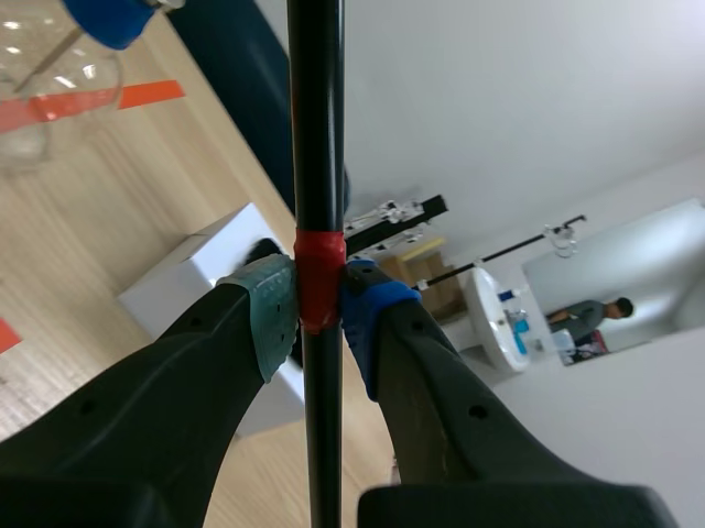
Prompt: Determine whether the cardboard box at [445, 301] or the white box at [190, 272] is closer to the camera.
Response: the white box

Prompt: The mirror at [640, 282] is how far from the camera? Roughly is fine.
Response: 225 cm

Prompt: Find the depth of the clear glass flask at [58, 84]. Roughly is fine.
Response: 24 cm

